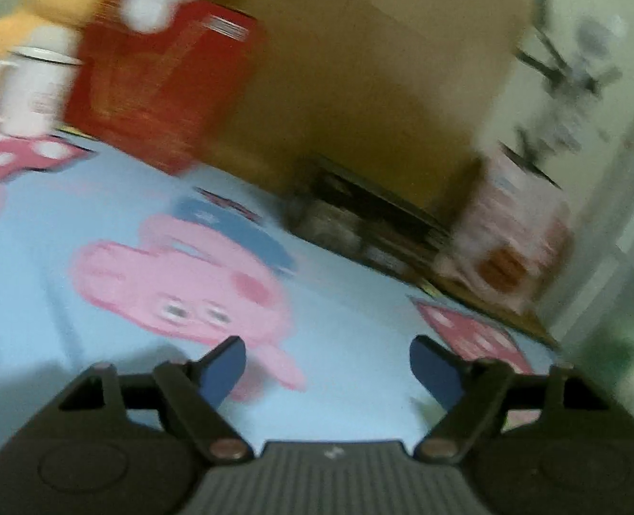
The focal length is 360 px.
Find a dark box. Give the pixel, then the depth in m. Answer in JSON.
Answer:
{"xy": [363, 227], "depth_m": 0.404}

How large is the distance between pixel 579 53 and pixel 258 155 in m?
0.54

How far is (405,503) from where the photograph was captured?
0.04 meters

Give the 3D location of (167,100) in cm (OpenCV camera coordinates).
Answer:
(-16.2, -16.8, 33.1)

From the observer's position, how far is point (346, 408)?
20.7 cm

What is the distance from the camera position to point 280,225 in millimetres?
399

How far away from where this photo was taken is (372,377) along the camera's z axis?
24.7 centimetres

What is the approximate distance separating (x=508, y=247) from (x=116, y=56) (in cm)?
61.2

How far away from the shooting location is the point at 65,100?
315 millimetres

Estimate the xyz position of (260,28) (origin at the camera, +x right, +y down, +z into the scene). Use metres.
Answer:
(-0.064, -0.249, 0.327)

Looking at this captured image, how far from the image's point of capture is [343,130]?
1.607 feet

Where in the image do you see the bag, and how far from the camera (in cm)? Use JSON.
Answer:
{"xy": [510, 236], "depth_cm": 51.6}

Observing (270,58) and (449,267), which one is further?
(449,267)

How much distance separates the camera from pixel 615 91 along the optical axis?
0.50 metres

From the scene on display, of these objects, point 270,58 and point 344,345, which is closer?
point 344,345

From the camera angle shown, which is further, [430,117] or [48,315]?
[430,117]

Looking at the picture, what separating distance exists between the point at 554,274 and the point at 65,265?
87.3cm

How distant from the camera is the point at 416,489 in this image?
1.89 inches

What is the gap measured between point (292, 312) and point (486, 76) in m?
0.47
